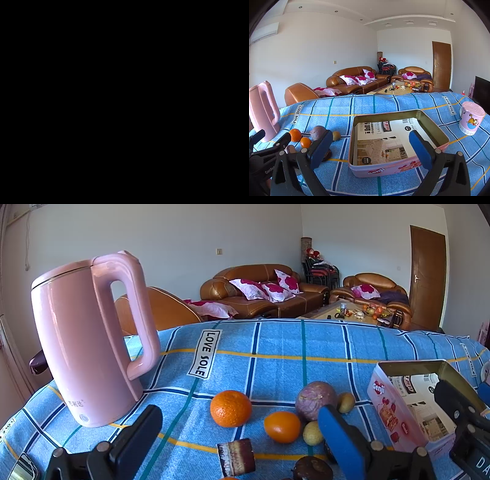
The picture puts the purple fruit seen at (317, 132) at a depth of 190mm.
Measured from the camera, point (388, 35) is 3484mm away.
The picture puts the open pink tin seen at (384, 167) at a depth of 116mm.
